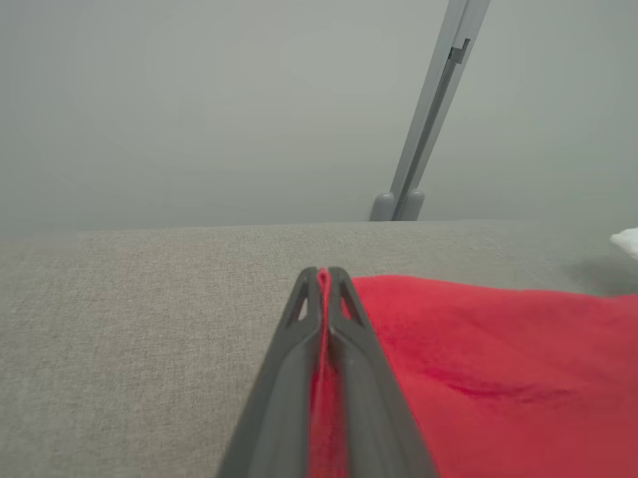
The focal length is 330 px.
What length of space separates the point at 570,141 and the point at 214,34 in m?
0.701

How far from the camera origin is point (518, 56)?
0.521 metres

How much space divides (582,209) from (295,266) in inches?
35.35

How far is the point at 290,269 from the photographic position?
0.790 feet

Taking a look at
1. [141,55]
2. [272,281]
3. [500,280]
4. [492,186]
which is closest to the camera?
[272,281]

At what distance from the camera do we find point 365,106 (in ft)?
1.665

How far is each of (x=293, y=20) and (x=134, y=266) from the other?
0.366m

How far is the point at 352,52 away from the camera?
457mm

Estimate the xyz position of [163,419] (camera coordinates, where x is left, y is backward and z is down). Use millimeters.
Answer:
(70, -144, 82)

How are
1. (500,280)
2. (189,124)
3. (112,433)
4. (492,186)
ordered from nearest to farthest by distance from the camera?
1. (112,433)
2. (500,280)
3. (189,124)
4. (492,186)

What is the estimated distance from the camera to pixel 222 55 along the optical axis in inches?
16.62

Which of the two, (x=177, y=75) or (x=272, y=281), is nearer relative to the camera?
(x=272, y=281)

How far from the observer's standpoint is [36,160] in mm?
439

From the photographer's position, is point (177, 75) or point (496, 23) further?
point (496, 23)

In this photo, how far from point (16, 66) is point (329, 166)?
1.367 feet

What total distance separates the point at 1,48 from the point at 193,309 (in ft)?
1.351

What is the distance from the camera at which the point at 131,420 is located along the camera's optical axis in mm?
142

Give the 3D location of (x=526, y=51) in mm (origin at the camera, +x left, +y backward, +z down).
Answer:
(-341, -518, -311)

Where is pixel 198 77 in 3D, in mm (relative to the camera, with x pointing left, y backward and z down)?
(155, -430, -209)

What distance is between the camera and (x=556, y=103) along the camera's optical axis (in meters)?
0.589

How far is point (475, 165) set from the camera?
63.8cm

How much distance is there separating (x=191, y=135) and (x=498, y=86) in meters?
0.508

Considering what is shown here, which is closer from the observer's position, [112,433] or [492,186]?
[112,433]
